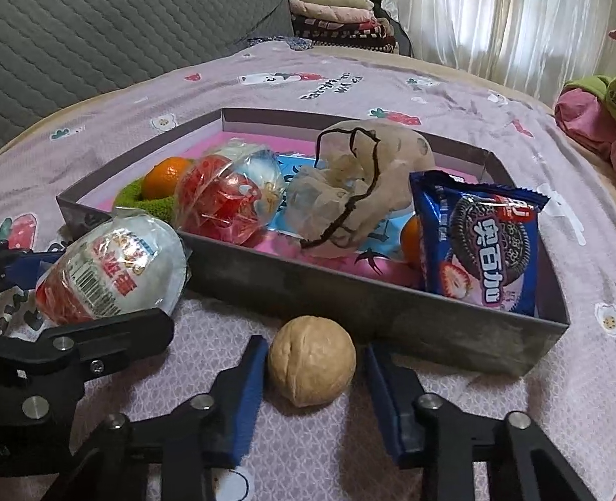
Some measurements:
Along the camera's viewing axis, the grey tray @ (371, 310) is 11.2 centimetres out.
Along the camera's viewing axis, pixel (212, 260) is 12.6 centimetres out.
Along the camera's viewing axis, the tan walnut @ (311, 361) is 9.5 centimetres out.
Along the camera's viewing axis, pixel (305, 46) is 126.2 centimetres out.
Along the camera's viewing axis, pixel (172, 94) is 46.7 centimetres out.
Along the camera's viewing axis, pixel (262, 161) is 14.9 centimetres out.
